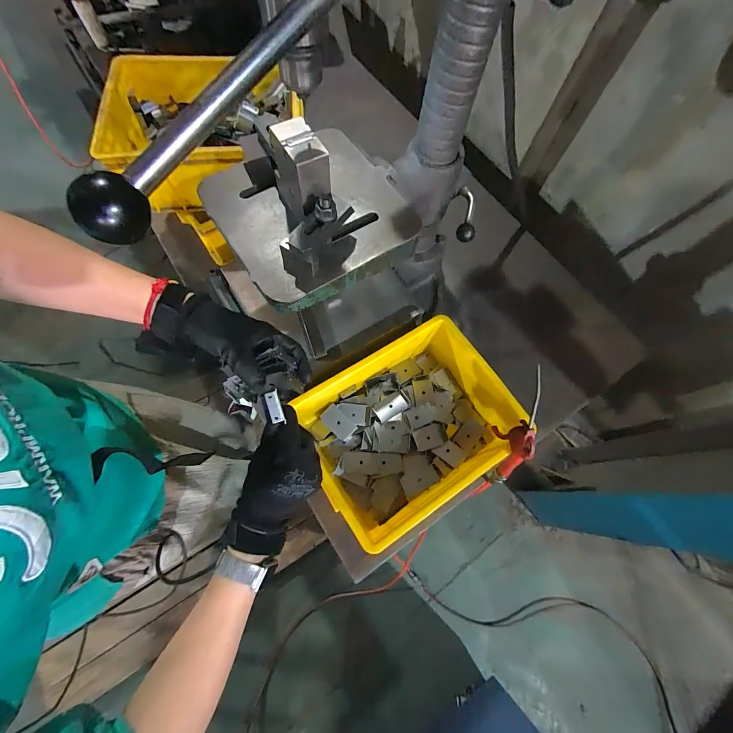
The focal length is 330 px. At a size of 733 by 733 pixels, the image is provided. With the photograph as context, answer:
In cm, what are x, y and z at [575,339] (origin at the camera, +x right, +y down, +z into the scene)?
(46.6, -6.0, 73.4)

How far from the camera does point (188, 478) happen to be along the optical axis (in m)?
0.545

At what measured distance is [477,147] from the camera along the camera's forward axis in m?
1.096

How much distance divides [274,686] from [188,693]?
3.759 ft

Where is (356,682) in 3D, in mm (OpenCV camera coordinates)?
(-30, 1033, 1065)

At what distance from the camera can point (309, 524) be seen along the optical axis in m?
1.109

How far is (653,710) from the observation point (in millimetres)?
1067

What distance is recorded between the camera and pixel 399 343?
1.923ft

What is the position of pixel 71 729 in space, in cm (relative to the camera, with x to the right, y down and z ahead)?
(-19.8, 24.5, 22.0)

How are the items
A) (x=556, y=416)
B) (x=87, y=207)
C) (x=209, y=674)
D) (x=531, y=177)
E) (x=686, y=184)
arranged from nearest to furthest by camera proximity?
(x=87, y=207)
(x=209, y=674)
(x=556, y=416)
(x=686, y=184)
(x=531, y=177)

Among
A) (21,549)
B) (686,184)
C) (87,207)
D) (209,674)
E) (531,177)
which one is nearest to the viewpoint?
(87,207)

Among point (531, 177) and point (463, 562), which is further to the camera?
point (463, 562)

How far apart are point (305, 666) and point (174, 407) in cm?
105.0

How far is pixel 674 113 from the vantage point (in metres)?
0.769

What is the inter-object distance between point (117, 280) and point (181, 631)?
1.112 feet

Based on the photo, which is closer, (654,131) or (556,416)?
(556,416)

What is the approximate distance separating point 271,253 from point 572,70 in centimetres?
93.9

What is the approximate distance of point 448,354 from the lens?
2.127ft

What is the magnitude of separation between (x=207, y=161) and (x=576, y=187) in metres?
1.033

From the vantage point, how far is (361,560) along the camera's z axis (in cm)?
56.9

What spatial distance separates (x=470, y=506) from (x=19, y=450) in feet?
4.534

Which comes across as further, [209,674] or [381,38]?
[381,38]

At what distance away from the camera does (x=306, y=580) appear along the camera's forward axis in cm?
116.2
